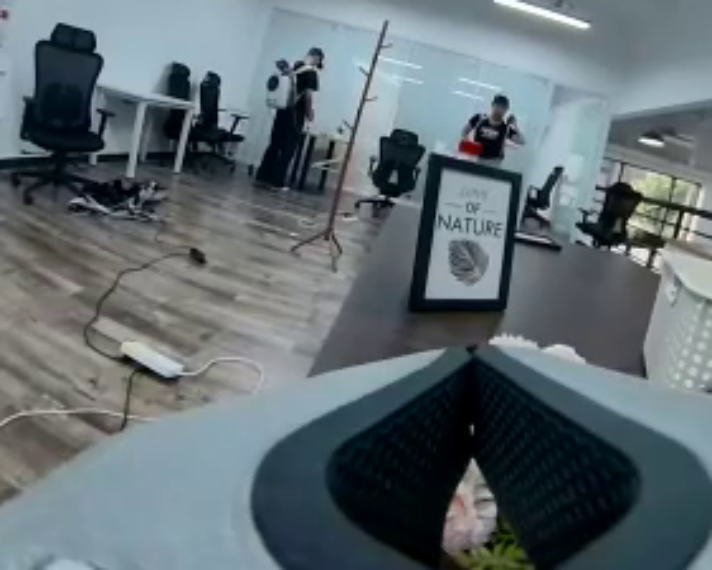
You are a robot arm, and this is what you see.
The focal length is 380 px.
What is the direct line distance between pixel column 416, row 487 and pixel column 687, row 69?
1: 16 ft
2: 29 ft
1
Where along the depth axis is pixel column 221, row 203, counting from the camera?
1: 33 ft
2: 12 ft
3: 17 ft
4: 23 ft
2
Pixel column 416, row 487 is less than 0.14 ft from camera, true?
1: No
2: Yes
1
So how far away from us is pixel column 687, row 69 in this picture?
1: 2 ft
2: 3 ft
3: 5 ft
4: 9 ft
4
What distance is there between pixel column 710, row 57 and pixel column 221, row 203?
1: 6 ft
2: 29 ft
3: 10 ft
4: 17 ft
4
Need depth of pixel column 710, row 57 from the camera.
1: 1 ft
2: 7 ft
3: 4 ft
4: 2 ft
2
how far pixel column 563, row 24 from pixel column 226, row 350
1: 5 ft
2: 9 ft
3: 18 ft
3
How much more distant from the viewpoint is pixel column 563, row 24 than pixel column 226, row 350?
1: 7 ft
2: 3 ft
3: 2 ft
1
